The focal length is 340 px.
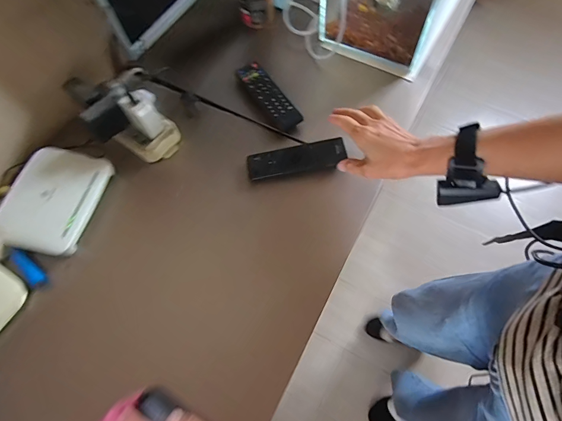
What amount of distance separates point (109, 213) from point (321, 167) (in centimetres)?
32.7

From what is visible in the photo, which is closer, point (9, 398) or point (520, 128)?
point (520, 128)

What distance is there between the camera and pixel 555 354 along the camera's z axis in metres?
0.31

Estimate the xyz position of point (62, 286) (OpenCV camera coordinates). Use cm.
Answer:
(-30.2, 10.5, 49.8)

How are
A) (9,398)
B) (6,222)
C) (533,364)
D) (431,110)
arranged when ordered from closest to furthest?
1. (533,364)
2. (9,398)
3. (6,222)
4. (431,110)

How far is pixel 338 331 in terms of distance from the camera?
113.1 centimetres

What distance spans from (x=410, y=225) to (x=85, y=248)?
1023 millimetres

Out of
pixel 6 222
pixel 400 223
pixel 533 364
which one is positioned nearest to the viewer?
pixel 533 364

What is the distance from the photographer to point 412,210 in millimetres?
1200

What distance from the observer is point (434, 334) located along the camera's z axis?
60.1cm

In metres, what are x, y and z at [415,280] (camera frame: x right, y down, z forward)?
(0.482, 0.249, 1.198)

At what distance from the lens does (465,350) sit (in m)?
0.55

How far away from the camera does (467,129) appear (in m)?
0.37

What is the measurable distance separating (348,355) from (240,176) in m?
0.83

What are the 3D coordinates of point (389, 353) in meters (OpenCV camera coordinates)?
(0.350, 0.459, 1.080)

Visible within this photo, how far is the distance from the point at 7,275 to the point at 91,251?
101 mm

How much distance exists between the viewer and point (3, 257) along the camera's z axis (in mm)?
496

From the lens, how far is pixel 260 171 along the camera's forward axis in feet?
1.68

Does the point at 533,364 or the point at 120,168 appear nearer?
the point at 533,364

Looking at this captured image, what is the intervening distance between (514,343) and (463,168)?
19.3 cm

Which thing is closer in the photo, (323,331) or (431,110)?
(323,331)

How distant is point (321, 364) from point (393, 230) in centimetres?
52.5

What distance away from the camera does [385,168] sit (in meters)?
0.42
